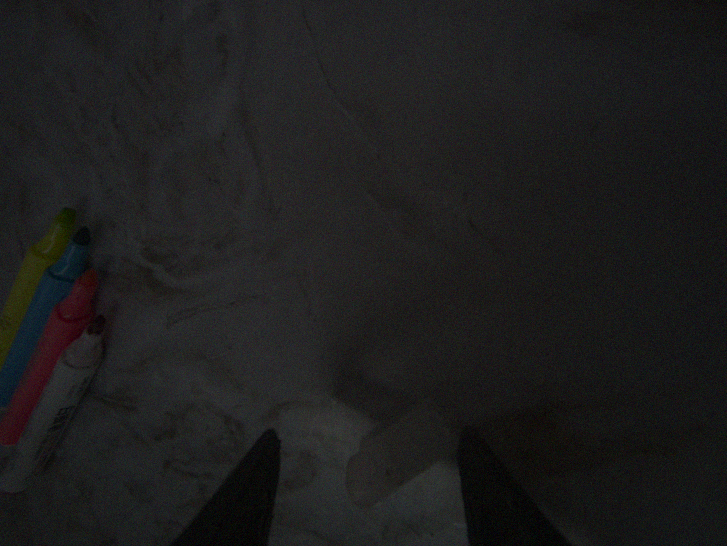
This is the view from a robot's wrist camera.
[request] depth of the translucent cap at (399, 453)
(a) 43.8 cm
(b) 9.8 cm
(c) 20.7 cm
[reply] (b) 9.8 cm
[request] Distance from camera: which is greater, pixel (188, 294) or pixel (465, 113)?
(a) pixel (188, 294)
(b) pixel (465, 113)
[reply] (a) pixel (188, 294)
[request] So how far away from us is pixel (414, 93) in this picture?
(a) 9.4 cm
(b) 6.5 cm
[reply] (a) 9.4 cm
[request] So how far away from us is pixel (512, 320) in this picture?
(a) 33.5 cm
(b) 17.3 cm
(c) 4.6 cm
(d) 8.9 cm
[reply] (d) 8.9 cm
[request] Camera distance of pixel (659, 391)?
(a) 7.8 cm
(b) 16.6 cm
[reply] (a) 7.8 cm
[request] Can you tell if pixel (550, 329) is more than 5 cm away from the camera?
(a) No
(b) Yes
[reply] (b) Yes
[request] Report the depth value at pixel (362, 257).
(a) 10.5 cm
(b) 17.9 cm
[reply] (a) 10.5 cm
